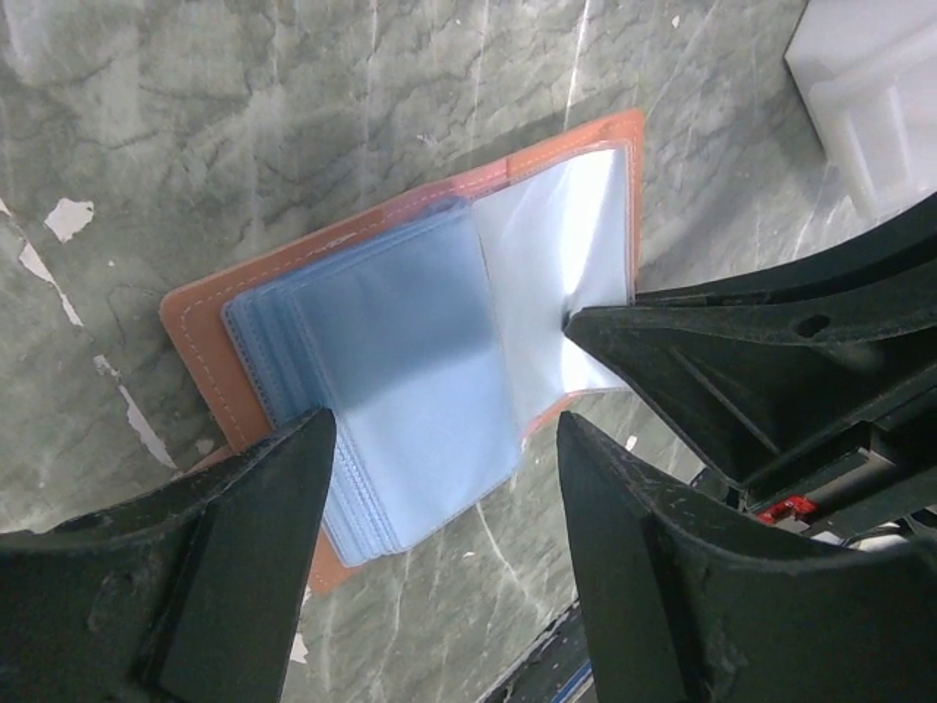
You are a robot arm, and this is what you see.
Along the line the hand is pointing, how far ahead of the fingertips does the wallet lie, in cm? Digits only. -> 2.3
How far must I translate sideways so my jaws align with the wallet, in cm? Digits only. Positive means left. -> 1.6
